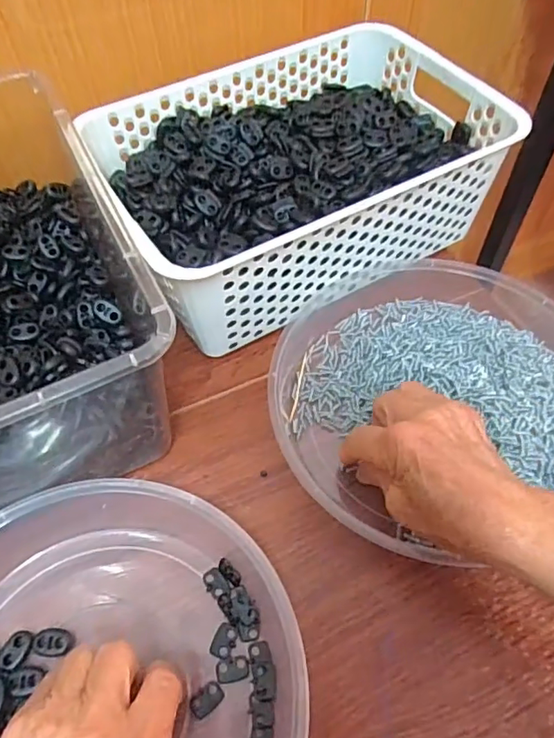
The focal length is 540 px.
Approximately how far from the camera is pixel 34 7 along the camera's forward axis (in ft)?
1.390

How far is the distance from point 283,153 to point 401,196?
4.42 inches

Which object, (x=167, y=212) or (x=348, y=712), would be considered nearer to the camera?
(x=348, y=712)

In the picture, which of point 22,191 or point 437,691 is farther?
point 22,191

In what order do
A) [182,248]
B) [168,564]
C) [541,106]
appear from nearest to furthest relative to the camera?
[168,564]
[182,248]
[541,106]

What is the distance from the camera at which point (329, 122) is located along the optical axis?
44.8 centimetres

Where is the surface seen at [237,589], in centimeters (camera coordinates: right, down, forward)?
(-2.4, 13.3, 32.7)

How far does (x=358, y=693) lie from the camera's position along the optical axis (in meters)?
0.303

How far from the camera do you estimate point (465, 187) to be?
0.418m

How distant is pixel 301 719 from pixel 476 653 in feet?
0.374

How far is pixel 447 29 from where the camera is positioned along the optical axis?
1.982 feet

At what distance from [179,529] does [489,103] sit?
396 mm

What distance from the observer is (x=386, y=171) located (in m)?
0.425

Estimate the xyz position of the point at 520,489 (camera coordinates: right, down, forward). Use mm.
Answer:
(125, 62, 279)

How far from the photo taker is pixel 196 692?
300 millimetres

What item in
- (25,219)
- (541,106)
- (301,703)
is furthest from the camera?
(541,106)

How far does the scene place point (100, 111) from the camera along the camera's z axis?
42.3cm

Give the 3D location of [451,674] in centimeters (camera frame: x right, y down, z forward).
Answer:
(9.9, 17.4, 30.8)

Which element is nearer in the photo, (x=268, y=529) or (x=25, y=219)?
(x=268, y=529)

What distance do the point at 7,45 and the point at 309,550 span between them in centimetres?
45.1

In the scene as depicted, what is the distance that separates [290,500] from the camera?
1.198 feet

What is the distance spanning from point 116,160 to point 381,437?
32.6 centimetres

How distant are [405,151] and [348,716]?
0.399 metres
